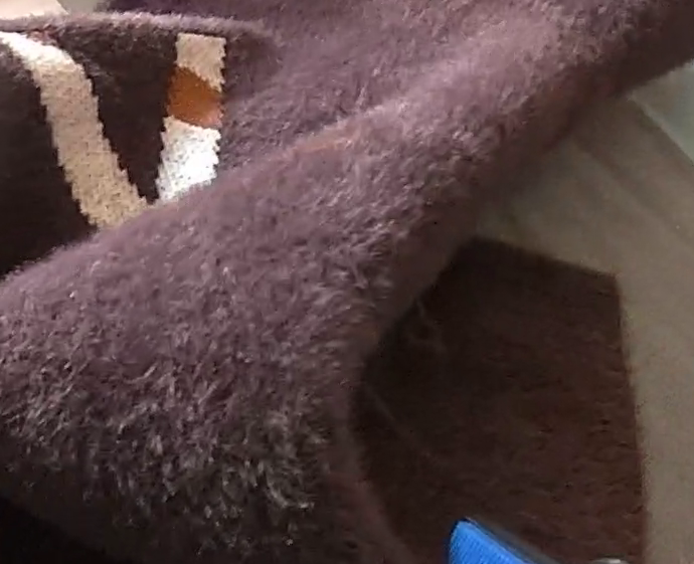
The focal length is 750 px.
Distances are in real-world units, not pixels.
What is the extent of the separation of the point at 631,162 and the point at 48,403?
34.1 cm

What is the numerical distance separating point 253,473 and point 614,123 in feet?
1.115

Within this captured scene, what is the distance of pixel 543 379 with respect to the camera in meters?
0.295

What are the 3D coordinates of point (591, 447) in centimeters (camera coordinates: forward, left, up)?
(27.9, -9.7, -6.3)

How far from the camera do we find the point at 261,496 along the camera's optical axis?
6.31 inches

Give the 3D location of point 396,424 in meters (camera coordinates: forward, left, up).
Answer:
(0.268, -0.018, -0.051)

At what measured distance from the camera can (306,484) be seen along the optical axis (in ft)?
0.531

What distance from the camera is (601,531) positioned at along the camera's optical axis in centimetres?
25.6

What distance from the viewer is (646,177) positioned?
39.1cm

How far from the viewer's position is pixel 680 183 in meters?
0.392

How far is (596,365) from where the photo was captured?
30.3 centimetres

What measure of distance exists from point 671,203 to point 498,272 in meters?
0.130

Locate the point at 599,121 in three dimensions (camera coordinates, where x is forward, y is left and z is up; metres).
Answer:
(0.415, -0.149, 0.094)

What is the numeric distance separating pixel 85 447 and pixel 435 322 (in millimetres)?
172

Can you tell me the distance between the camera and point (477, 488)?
0.260 meters

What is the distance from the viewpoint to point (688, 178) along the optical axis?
39.6cm
